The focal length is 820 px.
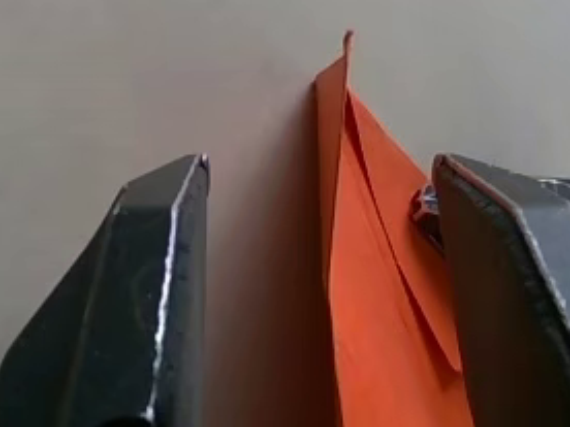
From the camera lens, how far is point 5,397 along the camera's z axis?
0.065m

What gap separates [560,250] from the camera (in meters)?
0.074

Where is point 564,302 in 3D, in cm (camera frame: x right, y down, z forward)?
(2.3, 0.7, 6.9)

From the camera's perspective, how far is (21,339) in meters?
0.069

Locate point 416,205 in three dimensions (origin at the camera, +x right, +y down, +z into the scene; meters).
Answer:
(0.028, -0.002, 0.179)

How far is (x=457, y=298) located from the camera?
9.6 cm

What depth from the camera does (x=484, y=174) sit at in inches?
3.58

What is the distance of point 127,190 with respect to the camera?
0.093 metres

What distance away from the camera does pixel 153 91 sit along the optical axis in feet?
0.438

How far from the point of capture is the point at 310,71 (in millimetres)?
170

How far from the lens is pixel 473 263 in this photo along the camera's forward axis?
87 mm

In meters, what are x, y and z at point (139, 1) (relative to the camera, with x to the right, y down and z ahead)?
(-0.025, -0.037, 0.137)

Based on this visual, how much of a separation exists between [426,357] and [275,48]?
6.8 cm

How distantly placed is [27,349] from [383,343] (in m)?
0.091
